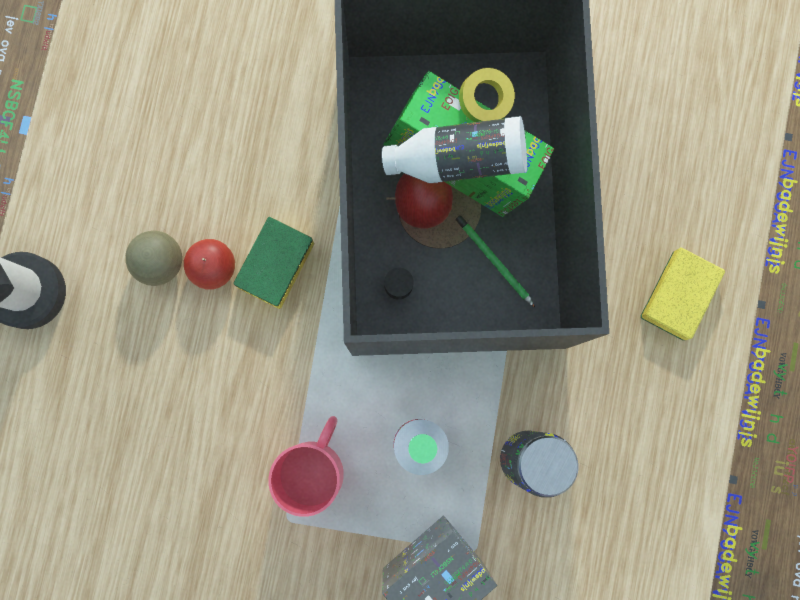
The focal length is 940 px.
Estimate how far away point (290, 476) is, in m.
1.11
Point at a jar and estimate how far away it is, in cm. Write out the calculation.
Position in the image: (539, 463)
Opposite edges: (523, 489), (555, 435)
Apparent size = √((555 − 523)² + (489 − 435)²) = 63 px
Real size ≈ 6.5 cm
Distance from the camera = focal length × real size / apparent size = 940 × 6.5 / 63 = 97.0 cm
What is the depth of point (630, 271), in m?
1.15
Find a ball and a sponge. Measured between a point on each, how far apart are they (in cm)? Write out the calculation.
Ball: at (153, 258), depth ≈ 107.7 cm
Sponge: at (682, 294), depth ≈ 111.6 cm
Offset across the image ≈ 62.1 cm
Depth offset = 111.6 − 107.7 = 3.9 cm
Straight-line distance = √(offset across the image² + depth offset²) = √(62.1² + 3.9²) = 62.2 cm
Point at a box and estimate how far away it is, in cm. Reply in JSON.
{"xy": [437, 568], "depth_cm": 95.0}
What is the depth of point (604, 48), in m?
1.18
